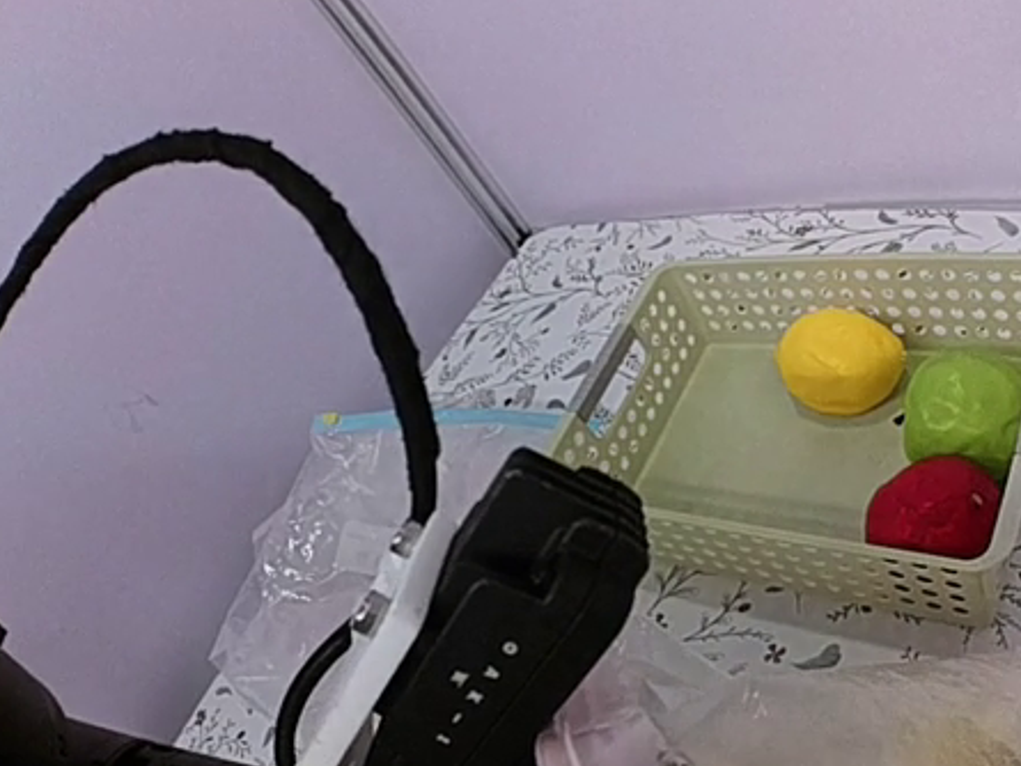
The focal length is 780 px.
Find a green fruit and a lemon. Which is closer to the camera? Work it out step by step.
Green fruit: at (964, 407), depth ≈ 36.9 cm
Lemon: at (840, 358), depth ≈ 45.5 cm
Comparison: 36.9 < 45.5
Closer: green fruit
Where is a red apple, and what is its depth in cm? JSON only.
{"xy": [934, 507], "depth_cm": 34.1}
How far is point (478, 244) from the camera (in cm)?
93.4
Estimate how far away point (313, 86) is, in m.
0.740
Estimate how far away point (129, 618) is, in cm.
67.5
